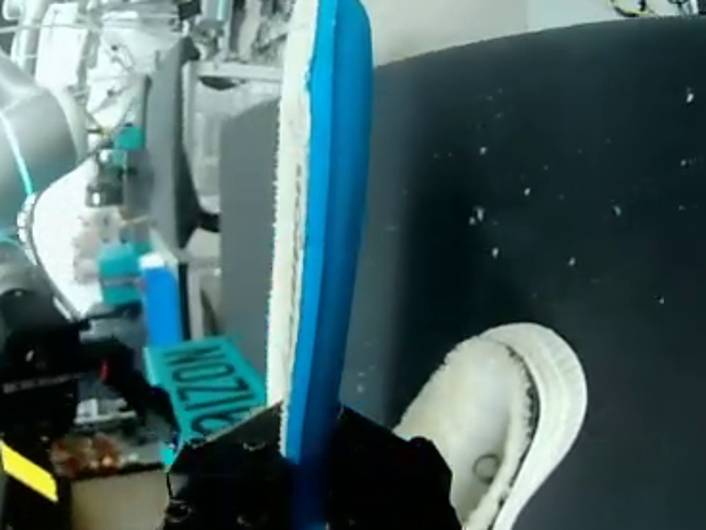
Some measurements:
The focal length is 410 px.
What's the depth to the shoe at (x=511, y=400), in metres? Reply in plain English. Measured from the camera, the shoe at (x=511, y=400) is 0.162 m away.
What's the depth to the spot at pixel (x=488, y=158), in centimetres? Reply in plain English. The camera sees the spot at pixel (x=488, y=158) at a depth of 21.9 cm.
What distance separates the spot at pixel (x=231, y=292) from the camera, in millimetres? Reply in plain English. Along the camera's viewing axis, the spot at pixel (x=231, y=292) is 667 mm out.
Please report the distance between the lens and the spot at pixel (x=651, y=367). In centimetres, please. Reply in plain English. The depth of the spot at pixel (x=651, y=367) is 14.5 cm.
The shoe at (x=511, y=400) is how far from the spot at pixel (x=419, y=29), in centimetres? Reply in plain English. distance from the spot at pixel (x=419, y=29) to the shoe at (x=511, y=400) is roughly 135.4 cm
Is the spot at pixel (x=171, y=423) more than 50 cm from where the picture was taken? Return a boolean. false
